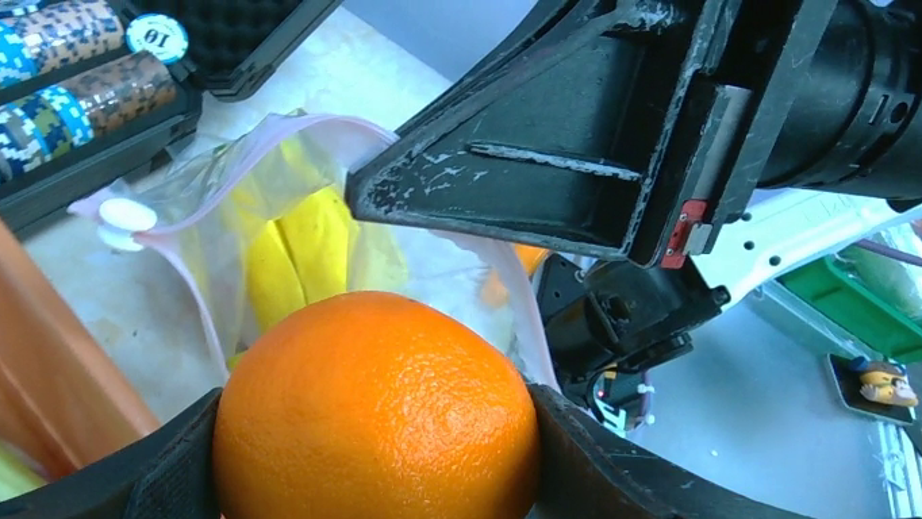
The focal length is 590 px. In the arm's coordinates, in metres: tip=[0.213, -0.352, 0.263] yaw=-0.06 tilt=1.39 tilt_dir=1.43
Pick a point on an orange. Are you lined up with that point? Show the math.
Orange: pixel (376, 446)
Where the gripper would land if it went straight down: (384, 400)
Offset right in the image: about -0.016 m
Offset up in the image: about -0.023 m
Image right, in the arm's axes = (cos(yaw), sin(yaw)) = (cos(-0.06), sin(-0.06)) = (0.998, -0.060)
Image up, in the arm's axes = (-sin(yaw), cos(yaw)) = (0.060, 0.998)
Move = offset right * image right + offset up * image up = -0.016 * (0.998, -0.060) + (-0.023) * (0.060, 0.998) = (-0.017, -0.022) m
Target = tip + move = (0.213, -0.352) + (-0.017, -0.022) = (0.196, -0.374) m
Distance to move = sqrt((-0.017)^2 + (-0.022)^2) = 0.028 m
Lined up (within 0.02 m)? 0.028 >= 0.02, so no
